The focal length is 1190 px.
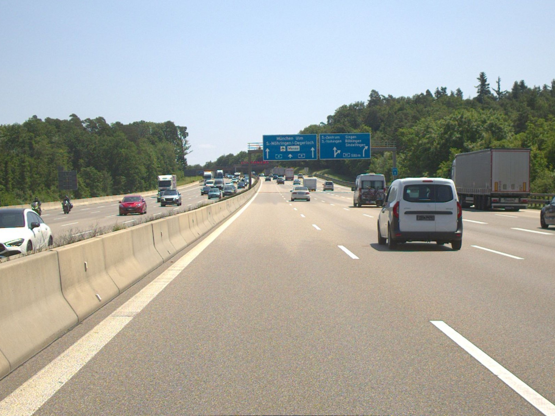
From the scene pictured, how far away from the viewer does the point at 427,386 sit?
9292 millimetres

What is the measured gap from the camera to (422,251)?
28731 millimetres

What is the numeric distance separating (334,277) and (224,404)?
38.8 ft

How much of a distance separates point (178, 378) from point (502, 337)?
13.7 feet

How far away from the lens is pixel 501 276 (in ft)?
68.1

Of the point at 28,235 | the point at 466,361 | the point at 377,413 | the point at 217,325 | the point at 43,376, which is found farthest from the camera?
the point at 28,235

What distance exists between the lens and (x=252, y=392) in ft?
29.2

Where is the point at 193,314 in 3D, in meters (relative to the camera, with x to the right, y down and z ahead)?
(-1.01, 1.27, 14.28)

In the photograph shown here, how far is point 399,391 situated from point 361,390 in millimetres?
335

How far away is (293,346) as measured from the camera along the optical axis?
1151cm

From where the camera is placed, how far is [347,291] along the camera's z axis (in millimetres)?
17696

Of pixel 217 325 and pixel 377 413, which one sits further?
pixel 217 325

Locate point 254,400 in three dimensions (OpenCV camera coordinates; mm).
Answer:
(-166, 1374, 8556)

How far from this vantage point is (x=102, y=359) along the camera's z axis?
1053 cm

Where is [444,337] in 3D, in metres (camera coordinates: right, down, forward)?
(1.73, 1.33, 12.32)

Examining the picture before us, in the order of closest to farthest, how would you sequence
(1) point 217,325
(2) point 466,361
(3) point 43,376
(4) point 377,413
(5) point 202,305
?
(4) point 377,413, (3) point 43,376, (2) point 466,361, (1) point 217,325, (5) point 202,305

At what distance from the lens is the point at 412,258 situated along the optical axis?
26.1m

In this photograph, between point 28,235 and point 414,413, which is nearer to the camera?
point 414,413

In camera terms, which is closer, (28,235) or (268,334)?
(268,334)

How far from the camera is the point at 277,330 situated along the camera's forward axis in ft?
42.1

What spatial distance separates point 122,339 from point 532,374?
4.22m

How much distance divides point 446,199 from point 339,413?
2005 centimetres

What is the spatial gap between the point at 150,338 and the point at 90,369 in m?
2.11
